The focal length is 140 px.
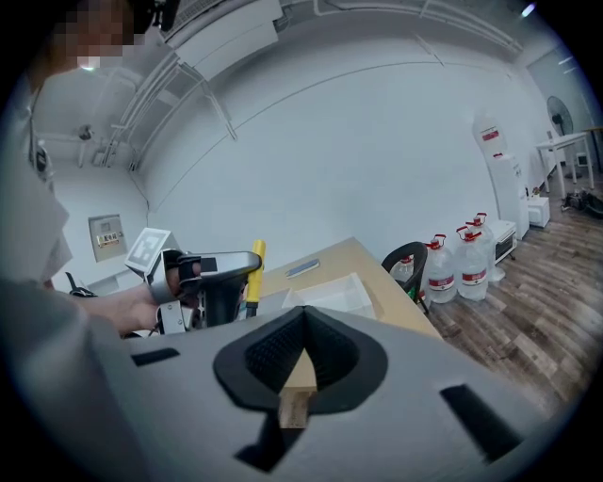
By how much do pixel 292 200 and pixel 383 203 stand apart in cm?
74.0

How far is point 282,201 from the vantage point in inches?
45.89

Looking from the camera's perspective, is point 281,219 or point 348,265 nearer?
point 348,265

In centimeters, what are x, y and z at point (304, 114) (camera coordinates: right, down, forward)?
(1.8, -107.9, 100.7)

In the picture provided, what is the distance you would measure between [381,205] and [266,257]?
1.079 meters

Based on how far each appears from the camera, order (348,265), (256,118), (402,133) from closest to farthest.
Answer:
(348,265) → (402,133) → (256,118)

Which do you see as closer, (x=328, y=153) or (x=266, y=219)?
(x=328, y=153)

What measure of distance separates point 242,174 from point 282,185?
414 mm

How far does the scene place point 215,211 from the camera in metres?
1.307

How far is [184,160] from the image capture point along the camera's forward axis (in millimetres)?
1305

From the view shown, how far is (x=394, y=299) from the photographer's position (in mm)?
315

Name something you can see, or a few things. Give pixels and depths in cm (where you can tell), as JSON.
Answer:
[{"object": "screwdriver", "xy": [254, 269]}, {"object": "box", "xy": [333, 294], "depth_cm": 46.1}]

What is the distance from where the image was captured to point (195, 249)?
56.84 inches

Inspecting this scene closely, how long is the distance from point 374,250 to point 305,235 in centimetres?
58.3

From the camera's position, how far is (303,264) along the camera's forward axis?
1003mm

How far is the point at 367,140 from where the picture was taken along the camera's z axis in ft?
3.156

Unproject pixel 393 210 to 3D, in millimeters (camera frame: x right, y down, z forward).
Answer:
(725, -222, 1016)

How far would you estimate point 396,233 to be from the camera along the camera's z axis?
3.407ft
